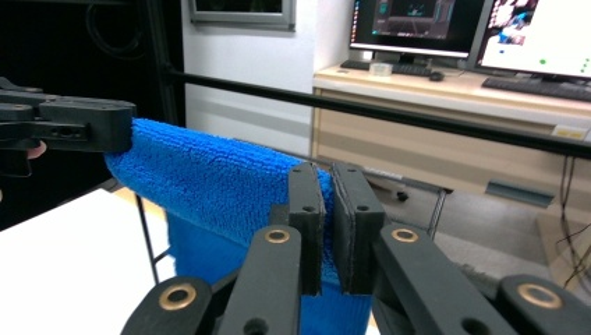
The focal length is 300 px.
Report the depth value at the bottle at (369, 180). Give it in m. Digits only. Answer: no bottle in view
Which has the lower depth value, the keyboard at (535, 85) or the point at (285, 120)? Answer: keyboard at (535, 85)
